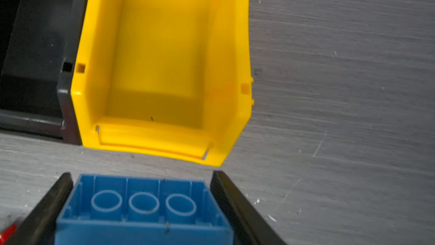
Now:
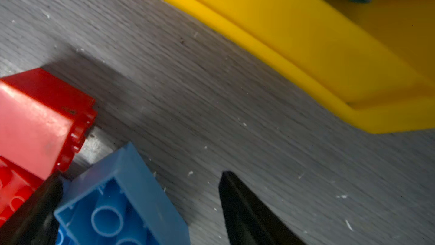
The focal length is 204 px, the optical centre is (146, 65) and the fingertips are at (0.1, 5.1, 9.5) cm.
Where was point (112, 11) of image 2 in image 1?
[91, 158]
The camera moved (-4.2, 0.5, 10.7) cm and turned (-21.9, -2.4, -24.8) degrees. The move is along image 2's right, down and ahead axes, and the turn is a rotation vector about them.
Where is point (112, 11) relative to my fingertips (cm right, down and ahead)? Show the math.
Match in image 1: (91, 158)
Lens distortion: small, but non-square pixels can throw off triangulation
Depth by eye ≈ 11.2 cm
Right of the camera ≈ -1.9 cm
Down from the camera ≈ -2.7 cm
Offset = (right, down, depth) - fingertips = (-1.9, -2.7, 11.2) - (0.1, 5.1, 9.5) = (-2.0, -7.8, 1.7) cm
Between the fingers? no
